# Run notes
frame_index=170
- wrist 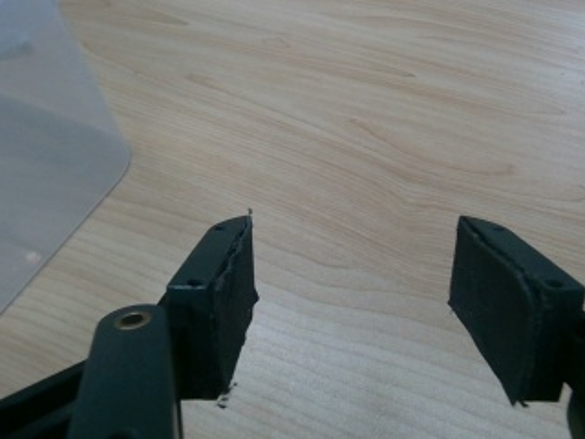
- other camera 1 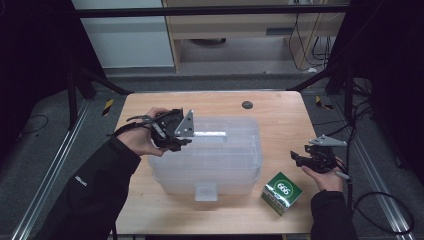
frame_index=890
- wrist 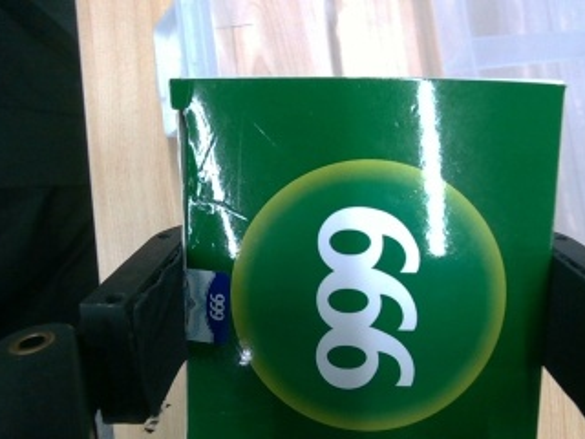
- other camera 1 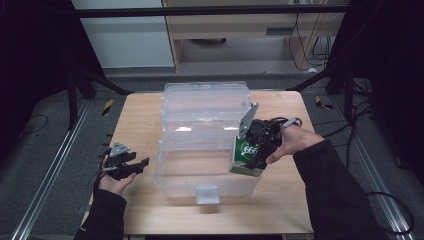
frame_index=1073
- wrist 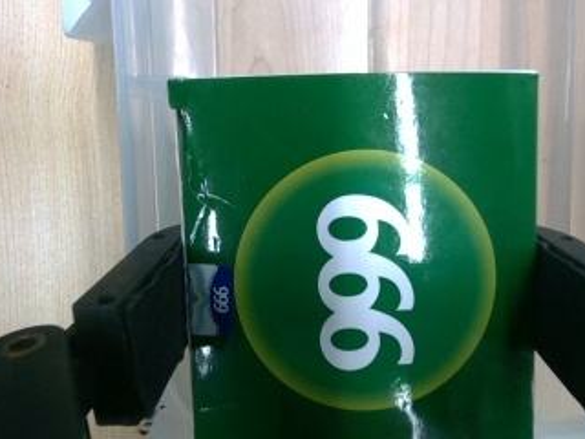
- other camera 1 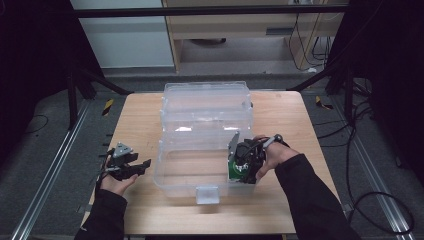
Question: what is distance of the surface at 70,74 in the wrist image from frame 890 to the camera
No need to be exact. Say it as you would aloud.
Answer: Thirteen inches.

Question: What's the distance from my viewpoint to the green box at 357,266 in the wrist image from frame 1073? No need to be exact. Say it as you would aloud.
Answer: Three inches.

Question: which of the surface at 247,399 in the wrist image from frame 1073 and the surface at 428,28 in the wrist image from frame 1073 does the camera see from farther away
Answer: The surface at 428,28 in the wrist image from frame 1073.

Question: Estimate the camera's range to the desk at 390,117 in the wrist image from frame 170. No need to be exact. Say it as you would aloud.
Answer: Ten inches.

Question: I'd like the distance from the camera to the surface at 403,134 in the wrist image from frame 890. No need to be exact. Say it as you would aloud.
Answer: Three inches.

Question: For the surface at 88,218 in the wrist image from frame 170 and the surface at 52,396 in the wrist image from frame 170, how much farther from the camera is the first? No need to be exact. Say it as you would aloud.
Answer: Six inches.

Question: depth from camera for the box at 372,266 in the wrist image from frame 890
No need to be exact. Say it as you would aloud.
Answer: Three inches.

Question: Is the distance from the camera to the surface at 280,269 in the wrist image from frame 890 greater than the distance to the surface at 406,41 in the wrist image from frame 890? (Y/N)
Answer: N.

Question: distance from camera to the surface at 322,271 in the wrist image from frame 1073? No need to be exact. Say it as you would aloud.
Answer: Three inches.

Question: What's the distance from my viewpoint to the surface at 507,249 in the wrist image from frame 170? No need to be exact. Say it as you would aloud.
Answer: Three inches.

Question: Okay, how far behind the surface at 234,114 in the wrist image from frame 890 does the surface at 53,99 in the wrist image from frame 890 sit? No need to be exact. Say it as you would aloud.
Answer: Ten inches.

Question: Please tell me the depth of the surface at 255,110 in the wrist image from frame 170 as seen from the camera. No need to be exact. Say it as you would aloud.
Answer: Ten inches.

